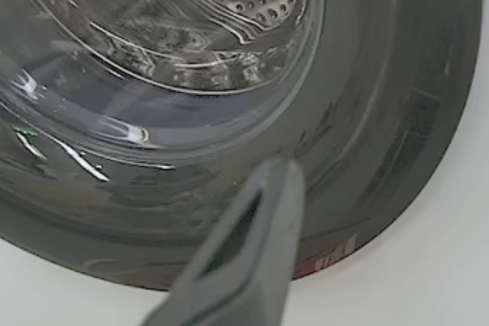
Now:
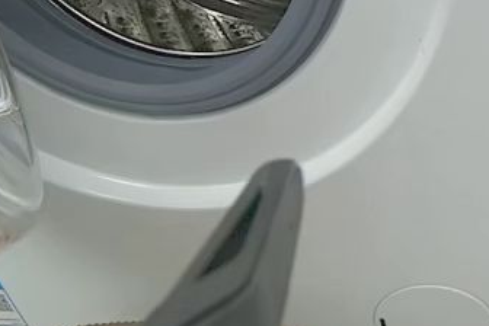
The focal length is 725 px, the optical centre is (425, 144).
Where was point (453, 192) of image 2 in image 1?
[457, 259]
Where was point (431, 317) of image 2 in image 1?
out of view
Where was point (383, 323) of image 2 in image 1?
out of view
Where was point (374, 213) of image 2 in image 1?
[374, 273]
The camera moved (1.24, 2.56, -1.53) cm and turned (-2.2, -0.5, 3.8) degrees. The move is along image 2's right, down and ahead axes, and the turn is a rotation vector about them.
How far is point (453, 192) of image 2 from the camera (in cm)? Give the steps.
Same point in image 1: (457, 259)
Lens distortion: small
Without the rotation = (457, 259) rotated by (2.2, 0.5, -3.8) degrees = (470, 228)
Shift in y = 228 - 192 = 36 px
Pixels from centre = 228 - 144 = 84 px
Depth = (focal length · move down - pixels from centre · move ahead) / shift = (725 · 2.56 - 84 · (-1.53)) / 36 = (1856 - (-128.52)) / 36 = 1984.52 / 36 = 55.1 cm
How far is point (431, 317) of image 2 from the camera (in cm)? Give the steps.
Same point in image 1: out of view, so can't triangulate
Depth by eye ≈ 64.5 cm
